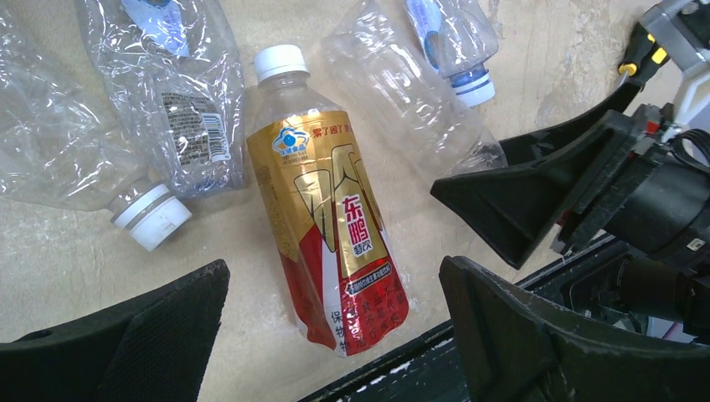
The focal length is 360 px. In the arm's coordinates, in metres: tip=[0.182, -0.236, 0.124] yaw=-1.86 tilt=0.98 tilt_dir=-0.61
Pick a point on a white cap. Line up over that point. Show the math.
White cap: at (280, 59)
Spot straight below the gripper: (298, 253)
Gap right in the image ≈ -0.013 m
Gap up in the image ≈ 0.111 m
Image right, in the arm's axes = (cos(yaw), sin(yaw)) = (cos(-1.86), sin(-1.86)) = (-0.285, -0.958)
Image up, in the arm's axes = (-sin(yaw), cos(yaw)) = (0.958, -0.285)
Move = gap right × image right + gap up × image up = -0.013 × (-0.285, -0.958) + 0.111 × (0.958, -0.285) = (0.110, -0.019) m
Target = tip + move = (0.182, -0.236) + (0.110, -0.019) = (0.292, -0.255) m
Length of the move = √(0.110² + (-0.019)²) = 0.112 m
Lined up before the move (within 0.02 m)? 0.112 ≥ 0.02, so no
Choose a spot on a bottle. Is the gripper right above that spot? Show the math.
Bottle: at (351, 305)
Spot straight below the gripper: (298, 253)
Gap right in the image ≈ 0.026 m
Gap up in the image ≈ -0.029 m
Image right, in the arm's axes = (cos(yaw), sin(yaw)) = (cos(-1.86), sin(-1.86)) = (-0.285, -0.958)
Image up, in the arm's axes = (-sin(yaw), cos(yaw)) = (0.958, -0.285)
Move = gap right × image right + gap up × image up = 0.026 × (-0.285, -0.958) + (-0.029) × (0.958, -0.285) = (-0.035, -0.017) m
Target = tip + move = (0.182, -0.236) + (-0.035, -0.017) = (0.147, -0.253) m
Length of the move = √((-0.035)² + (-0.017)²) = 0.039 m
Lined up (within 0.02 m)? 0.039 ≥ 0.02, so no
